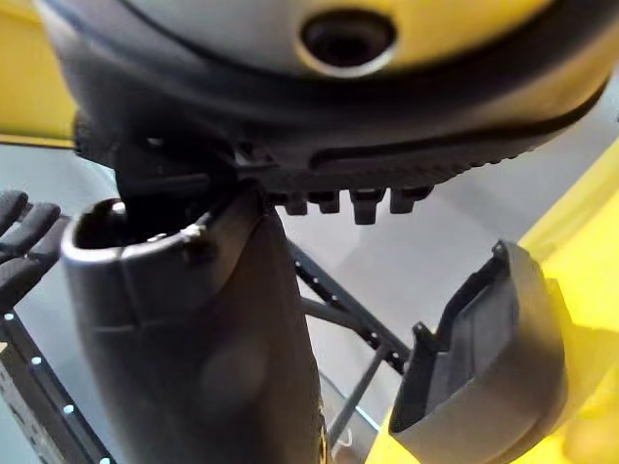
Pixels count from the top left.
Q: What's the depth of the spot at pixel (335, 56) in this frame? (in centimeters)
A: Roughly 5.0 centimeters from the viewpoint.
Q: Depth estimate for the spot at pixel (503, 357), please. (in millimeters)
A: That's 157 millimeters.
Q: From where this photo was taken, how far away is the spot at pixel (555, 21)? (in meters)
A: Around 0.043 meters.
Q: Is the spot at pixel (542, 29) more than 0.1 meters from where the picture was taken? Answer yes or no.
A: no
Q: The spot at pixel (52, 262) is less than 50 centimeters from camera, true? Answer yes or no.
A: yes
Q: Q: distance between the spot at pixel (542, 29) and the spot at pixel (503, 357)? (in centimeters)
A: Roughly 16.5 centimeters in a straight line.
